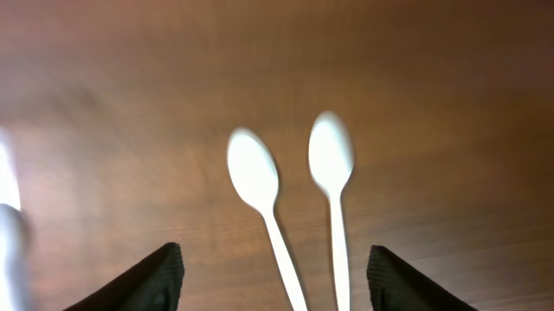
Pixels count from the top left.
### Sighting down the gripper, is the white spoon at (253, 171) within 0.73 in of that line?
no

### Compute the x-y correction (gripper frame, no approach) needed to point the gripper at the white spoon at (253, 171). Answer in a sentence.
The sideways and vertical offset from the gripper's axis to the white spoon at (253, 171) is 2 cm to the left and 3 cm down.

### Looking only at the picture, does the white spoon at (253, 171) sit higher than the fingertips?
Yes.

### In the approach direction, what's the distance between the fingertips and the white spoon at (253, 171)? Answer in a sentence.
The axial distance from the jaws to the white spoon at (253, 171) is 12 cm.

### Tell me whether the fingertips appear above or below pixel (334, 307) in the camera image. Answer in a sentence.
The fingertips appear above pixel (334, 307) in the camera image.

